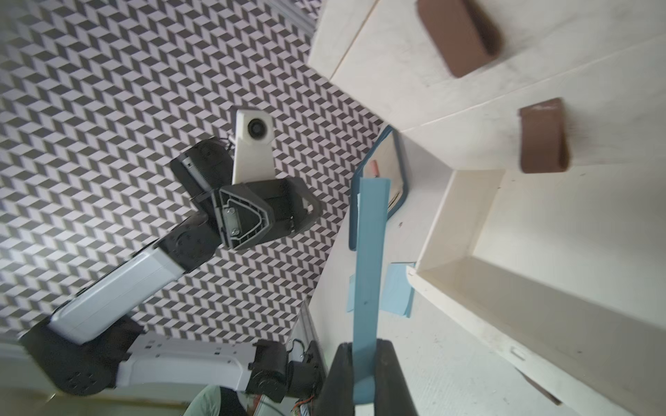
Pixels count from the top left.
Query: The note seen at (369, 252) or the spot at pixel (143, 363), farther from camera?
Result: spot at pixel (143, 363)
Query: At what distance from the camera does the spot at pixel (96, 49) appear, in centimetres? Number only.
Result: 51.0
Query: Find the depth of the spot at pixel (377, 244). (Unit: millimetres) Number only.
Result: 76
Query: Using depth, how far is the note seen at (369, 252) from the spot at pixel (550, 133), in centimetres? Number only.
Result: 11.3
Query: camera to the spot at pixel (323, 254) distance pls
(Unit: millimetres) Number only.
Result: 775
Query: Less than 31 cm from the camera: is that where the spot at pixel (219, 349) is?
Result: no
